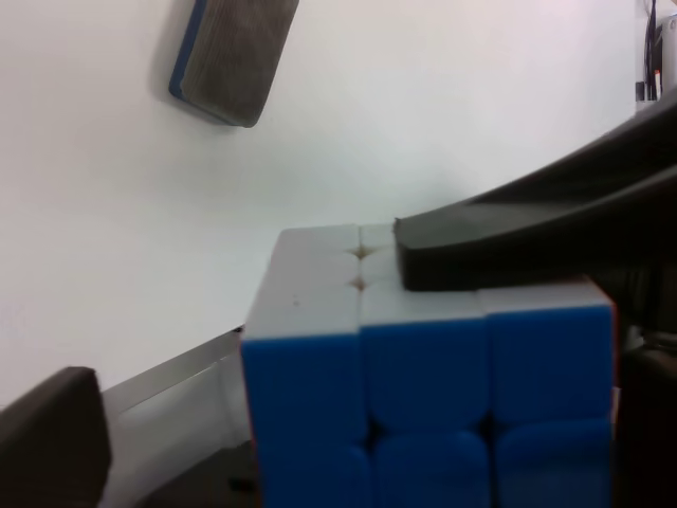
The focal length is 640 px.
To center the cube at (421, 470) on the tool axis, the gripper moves 0.4 inches to the right and 0.1 inches down.
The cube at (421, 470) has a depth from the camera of 4.3 inches.
